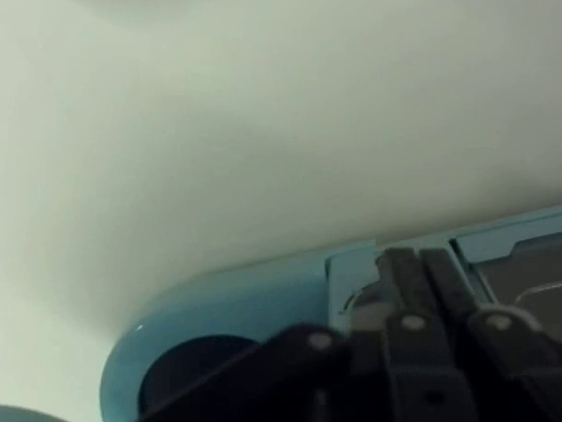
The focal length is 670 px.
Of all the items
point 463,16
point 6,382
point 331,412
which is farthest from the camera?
point 6,382

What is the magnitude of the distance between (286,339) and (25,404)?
0.315 metres

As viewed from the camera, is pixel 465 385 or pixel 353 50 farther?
pixel 353 50

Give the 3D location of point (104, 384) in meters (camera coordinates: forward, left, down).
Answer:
(0.322, 0.084, 0.083)

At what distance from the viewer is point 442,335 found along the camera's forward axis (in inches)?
4.87

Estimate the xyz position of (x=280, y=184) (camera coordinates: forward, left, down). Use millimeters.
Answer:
(334, 0, -13)

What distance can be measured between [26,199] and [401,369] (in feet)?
0.926

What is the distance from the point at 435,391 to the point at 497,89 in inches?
9.54

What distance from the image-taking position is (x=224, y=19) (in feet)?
1.017

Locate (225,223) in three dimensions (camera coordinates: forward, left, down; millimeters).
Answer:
(343, 28, 7)

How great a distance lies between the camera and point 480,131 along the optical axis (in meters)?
0.319

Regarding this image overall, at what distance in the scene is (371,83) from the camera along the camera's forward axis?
0.316 m

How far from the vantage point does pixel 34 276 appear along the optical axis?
14.15 inches

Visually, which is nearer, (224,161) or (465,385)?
(465,385)

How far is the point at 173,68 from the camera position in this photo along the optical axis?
31.9cm

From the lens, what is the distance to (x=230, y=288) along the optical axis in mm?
318

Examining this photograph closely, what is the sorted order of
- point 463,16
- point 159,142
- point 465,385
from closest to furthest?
point 465,385 → point 463,16 → point 159,142

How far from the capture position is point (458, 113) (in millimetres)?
317

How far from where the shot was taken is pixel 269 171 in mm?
332

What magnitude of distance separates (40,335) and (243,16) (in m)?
0.204

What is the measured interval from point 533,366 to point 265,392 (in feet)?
0.143

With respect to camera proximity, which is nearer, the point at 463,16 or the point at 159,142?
the point at 463,16

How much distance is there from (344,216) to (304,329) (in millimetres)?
217
